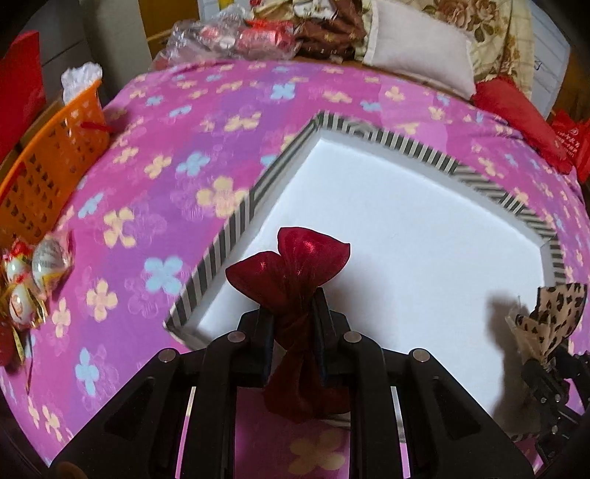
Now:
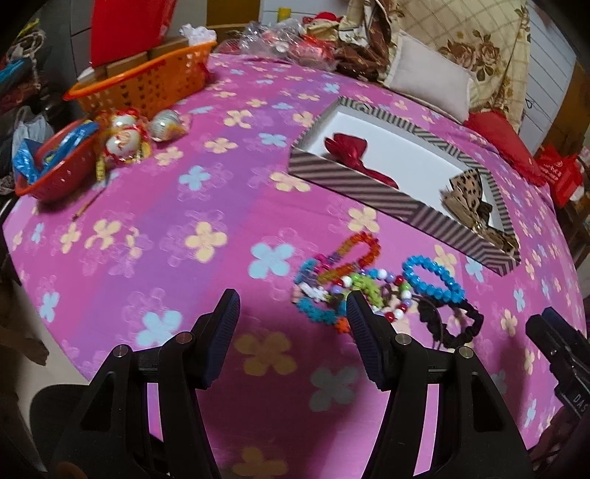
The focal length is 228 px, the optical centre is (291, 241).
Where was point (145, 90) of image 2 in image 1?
[22, 209]
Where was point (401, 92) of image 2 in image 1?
[388, 69]
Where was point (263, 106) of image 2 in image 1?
[164, 172]
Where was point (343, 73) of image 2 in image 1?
[308, 56]
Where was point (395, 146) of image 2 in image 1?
[401, 211]
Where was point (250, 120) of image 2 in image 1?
[133, 227]
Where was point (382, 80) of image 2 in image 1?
[362, 56]
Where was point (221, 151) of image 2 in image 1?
[101, 315]
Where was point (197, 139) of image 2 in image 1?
[79, 282]
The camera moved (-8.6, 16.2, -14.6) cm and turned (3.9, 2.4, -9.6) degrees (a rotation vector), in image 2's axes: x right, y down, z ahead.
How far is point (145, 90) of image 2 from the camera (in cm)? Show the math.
Match in image 1: (22, 209)
Lens distortion: too large to triangulate
Estimated depth ≈ 25.6 cm
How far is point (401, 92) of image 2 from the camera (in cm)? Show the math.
Match in image 1: (388, 69)
Lens distortion: too large to triangulate
Estimated depth ≈ 69.3 cm
